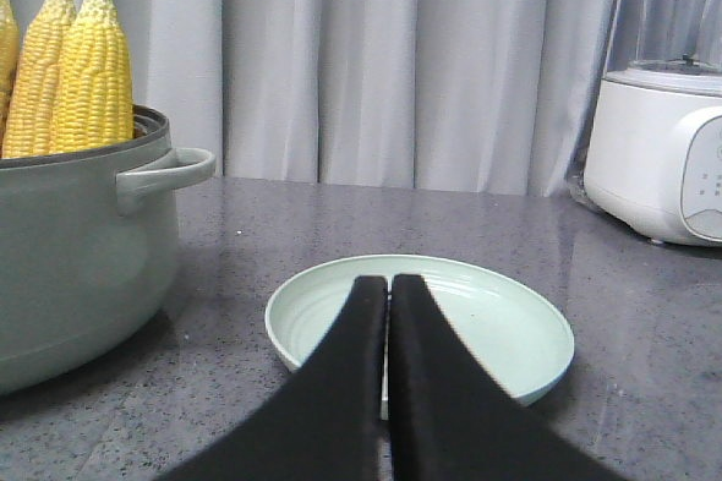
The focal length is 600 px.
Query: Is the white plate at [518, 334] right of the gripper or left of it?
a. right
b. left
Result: a. right
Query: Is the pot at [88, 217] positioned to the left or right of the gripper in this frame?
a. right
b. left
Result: b. left
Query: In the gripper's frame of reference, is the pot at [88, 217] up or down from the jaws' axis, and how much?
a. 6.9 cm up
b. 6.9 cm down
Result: b. 6.9 cm down
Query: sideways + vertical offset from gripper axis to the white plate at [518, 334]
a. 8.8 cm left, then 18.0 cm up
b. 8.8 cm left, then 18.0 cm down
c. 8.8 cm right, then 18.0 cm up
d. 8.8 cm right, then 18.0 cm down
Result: d. 8.8 cm right, then 18.0 cm down
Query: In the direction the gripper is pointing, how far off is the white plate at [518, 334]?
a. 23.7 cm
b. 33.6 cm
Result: a. 23.7 cm
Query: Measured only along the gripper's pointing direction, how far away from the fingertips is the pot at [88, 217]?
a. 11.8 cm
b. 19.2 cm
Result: b. 19.2 cm
